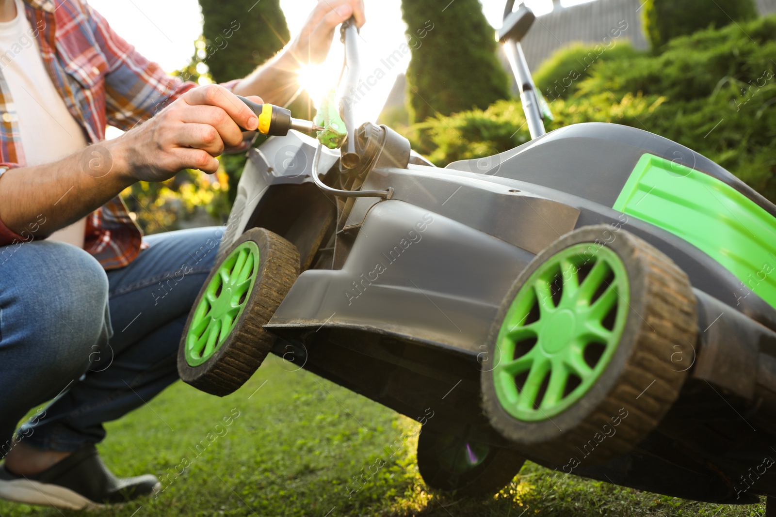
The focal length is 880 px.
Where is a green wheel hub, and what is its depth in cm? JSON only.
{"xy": [561, 331], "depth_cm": 66.6}
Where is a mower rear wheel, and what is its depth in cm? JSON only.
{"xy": [588, 348], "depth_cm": 67.7}
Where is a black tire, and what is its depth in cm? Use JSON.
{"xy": [625, 371], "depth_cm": 61.5}
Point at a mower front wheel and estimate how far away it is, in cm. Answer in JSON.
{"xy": [236, 313], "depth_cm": 99.3}
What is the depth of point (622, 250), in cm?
64.8
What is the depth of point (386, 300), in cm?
82.0
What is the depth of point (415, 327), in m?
0.789
